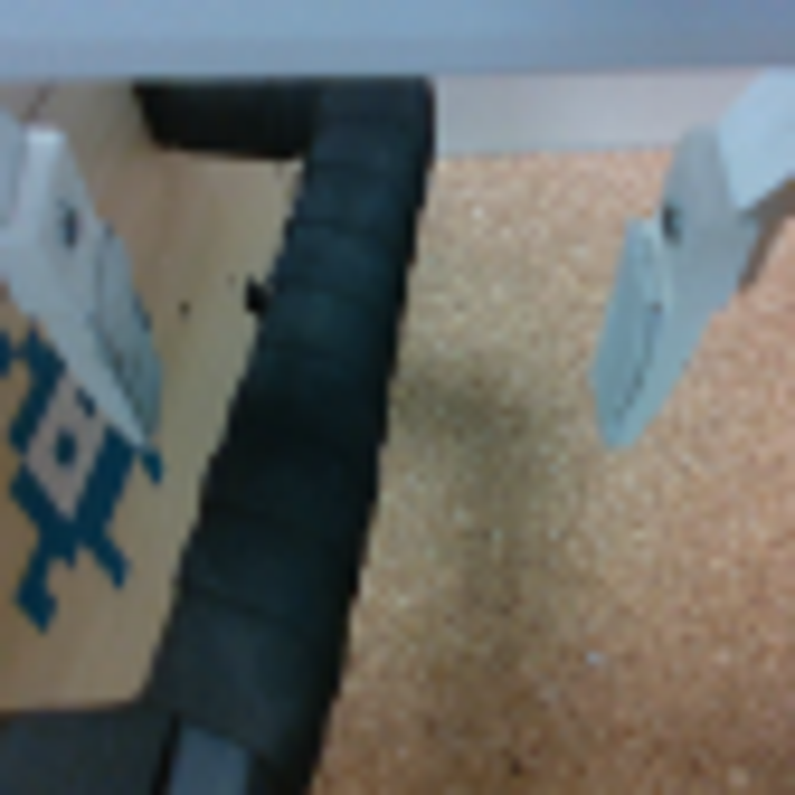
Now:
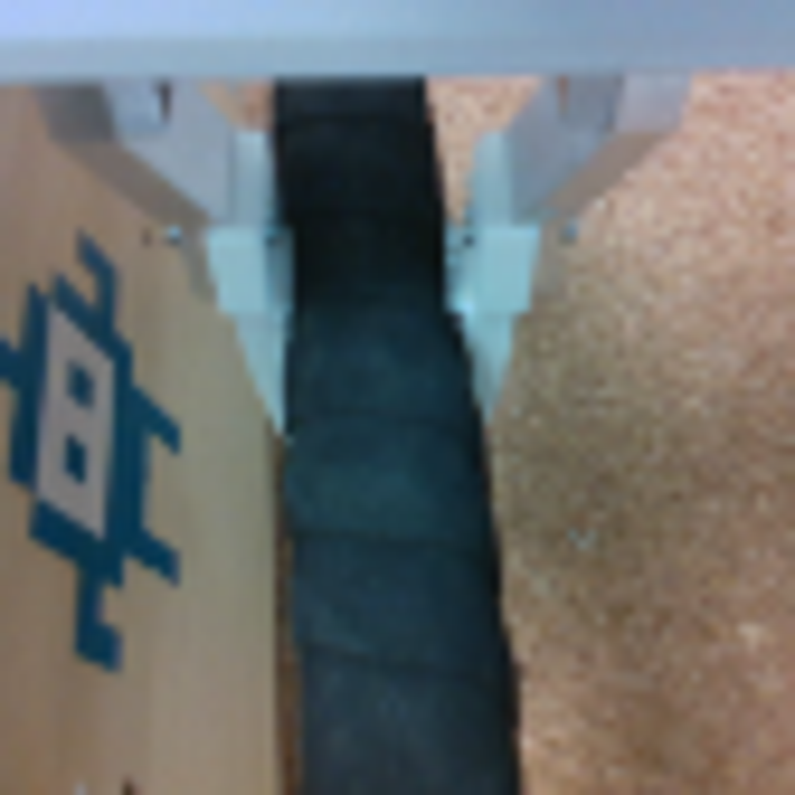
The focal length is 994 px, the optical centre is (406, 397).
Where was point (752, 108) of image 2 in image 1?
out of view
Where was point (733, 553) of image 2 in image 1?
[730, 714]
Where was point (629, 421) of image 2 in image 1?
[655, 574]
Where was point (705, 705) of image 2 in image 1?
out of view
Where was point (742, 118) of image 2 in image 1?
out of view
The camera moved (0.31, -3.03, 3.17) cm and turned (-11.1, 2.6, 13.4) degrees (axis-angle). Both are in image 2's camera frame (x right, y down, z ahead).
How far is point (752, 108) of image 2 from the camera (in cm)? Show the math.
Match in image 1: out of view, so can't triangulate
Depth ≈ 32.8 cm
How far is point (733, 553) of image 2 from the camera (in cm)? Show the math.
Match in image 1: (730, 714)
Lens distortion: small
With the camera's turn undone = (730, 714) rotated by (11.1, -2.6, -13.4) degrees = (710, 437)
Disparity in y = 437 − 553 = -116 px
Pixels from centre = 437 − 397 = 40 px
Depth = (focal length × move down − pixels from centre × move ahead) / disparity = (994 × (-3.03) − 40 × 3.17) / (-116) = (-3011.82 − 126.8) / (-116) = -3138.62 / (-116) = 27.1 cm
